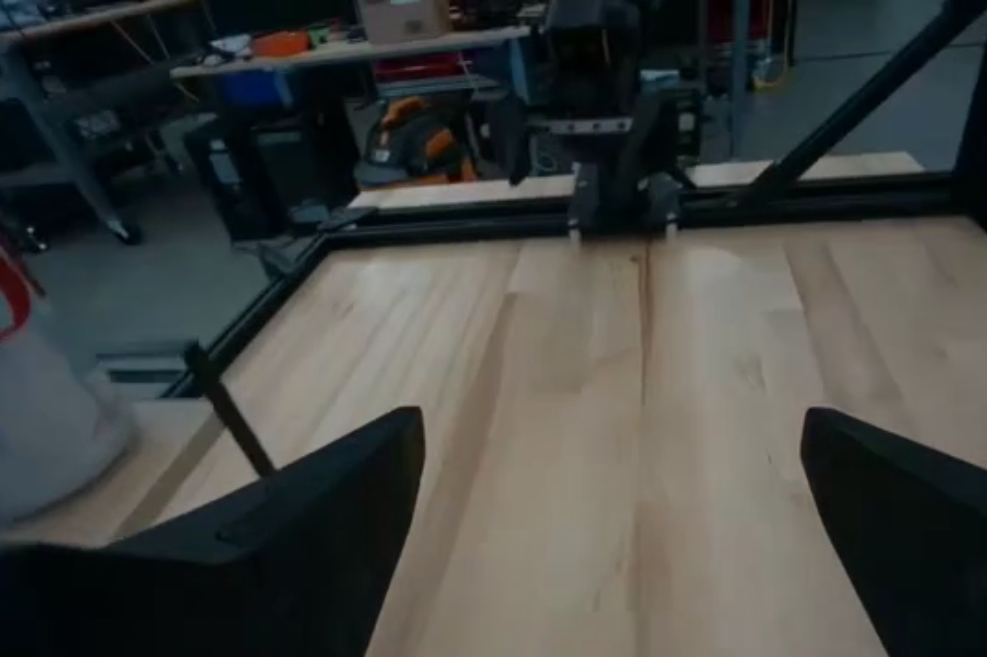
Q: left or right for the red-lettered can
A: Left.
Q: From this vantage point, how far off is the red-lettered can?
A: 21.7 centimeters.
